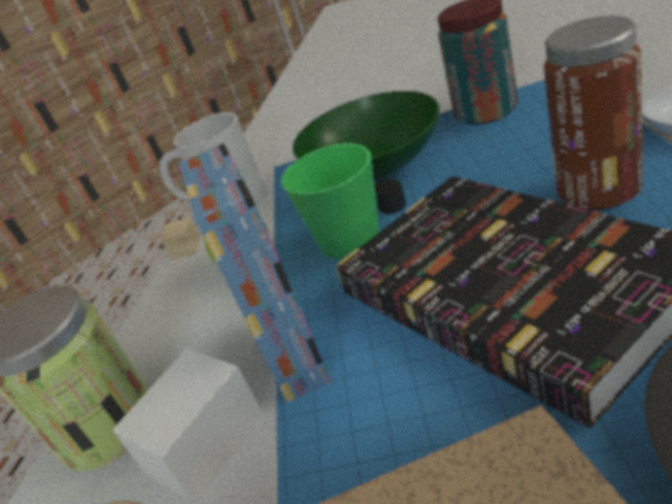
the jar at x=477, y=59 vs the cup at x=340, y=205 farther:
jar
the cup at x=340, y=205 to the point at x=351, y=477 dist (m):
0.228
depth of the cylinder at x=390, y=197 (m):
0.583
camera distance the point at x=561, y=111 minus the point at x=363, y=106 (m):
-0.260
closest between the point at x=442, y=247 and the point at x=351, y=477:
point at x=351, y=477
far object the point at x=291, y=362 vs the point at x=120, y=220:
point at x=120, y=220
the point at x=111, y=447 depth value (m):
0.421
